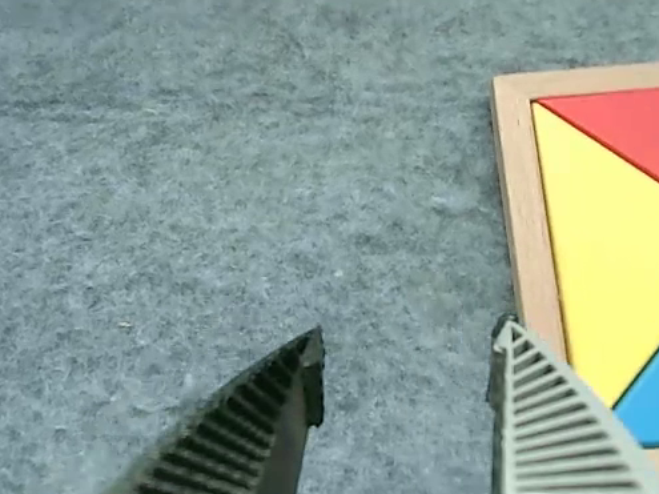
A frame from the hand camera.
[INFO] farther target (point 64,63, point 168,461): point 64,63
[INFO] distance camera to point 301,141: 20 cm
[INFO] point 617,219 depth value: 16 cm
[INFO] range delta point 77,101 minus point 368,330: 5 cm
